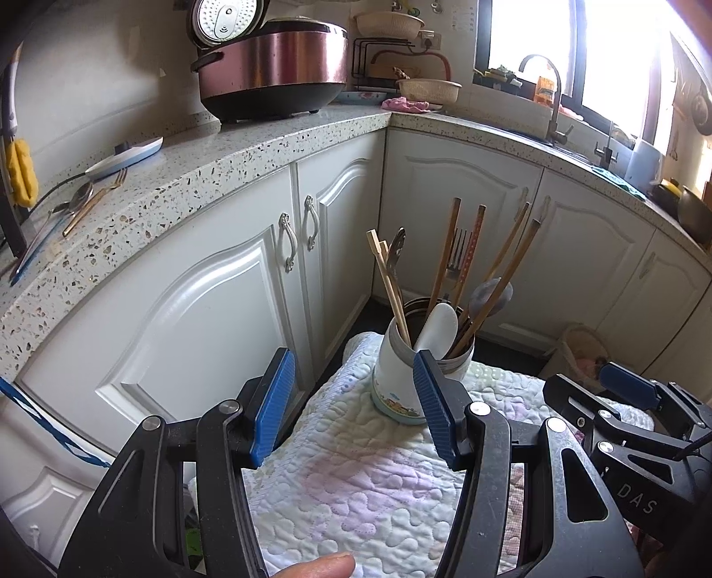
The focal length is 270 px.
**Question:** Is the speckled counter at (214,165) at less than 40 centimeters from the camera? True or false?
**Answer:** true

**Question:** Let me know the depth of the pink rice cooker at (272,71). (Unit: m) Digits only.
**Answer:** 0.365

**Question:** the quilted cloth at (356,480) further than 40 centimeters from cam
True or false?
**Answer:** false

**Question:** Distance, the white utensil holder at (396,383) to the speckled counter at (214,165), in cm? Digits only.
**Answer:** 28.2

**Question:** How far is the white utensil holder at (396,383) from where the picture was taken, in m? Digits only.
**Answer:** 0.257

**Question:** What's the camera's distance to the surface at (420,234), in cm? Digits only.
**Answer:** 85.7

